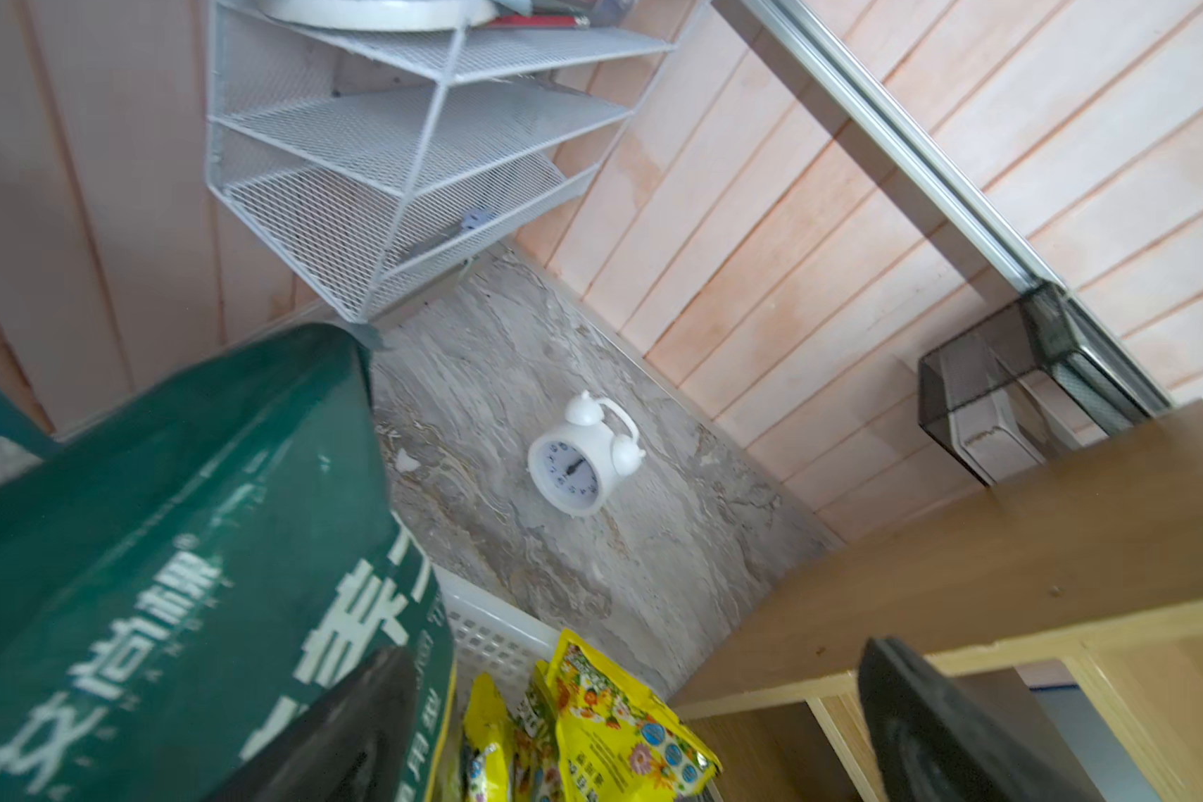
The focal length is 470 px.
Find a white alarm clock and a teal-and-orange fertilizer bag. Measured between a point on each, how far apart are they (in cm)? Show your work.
White alarm clock: pixel (581, 460), depth ≈ 43.2 cm
Teal-and-orange fertilizer bag: pixel (196, 562), depth ≈ 10.3 cm
Offset in the image plane ≈ 5.2 cm
Depth offset = 43.2 − 10.3 = 32.9 cm
Total distance = √(offset in the image plane² + depth offset²) = √(5.2² + 32.9²) = 33.3 cm
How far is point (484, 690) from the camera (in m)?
0.30
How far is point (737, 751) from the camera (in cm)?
41.1
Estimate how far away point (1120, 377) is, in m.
0.36
